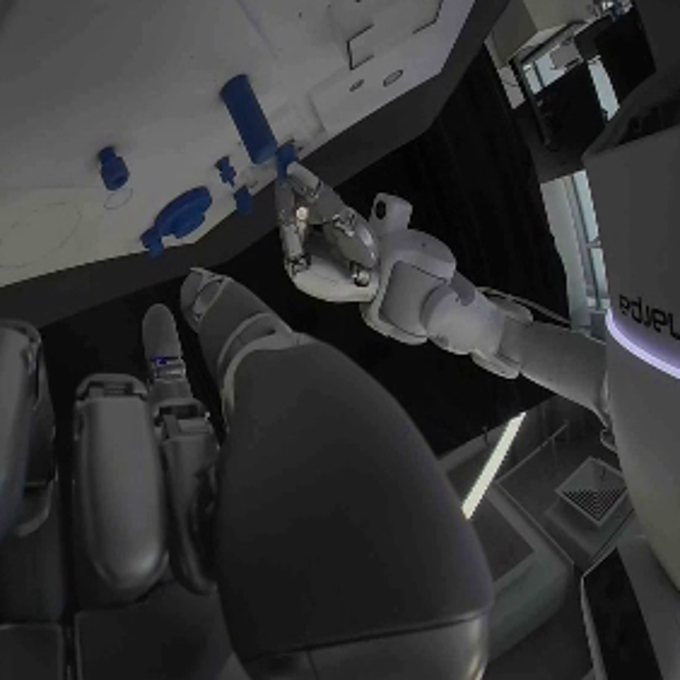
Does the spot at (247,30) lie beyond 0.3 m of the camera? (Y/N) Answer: N
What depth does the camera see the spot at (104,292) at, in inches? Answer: Somewhere near 13.7 in.
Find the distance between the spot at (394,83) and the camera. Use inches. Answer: The camera is 12.0 in from the spot at (394,83).
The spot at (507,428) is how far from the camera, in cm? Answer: It's 176.8 cm away.
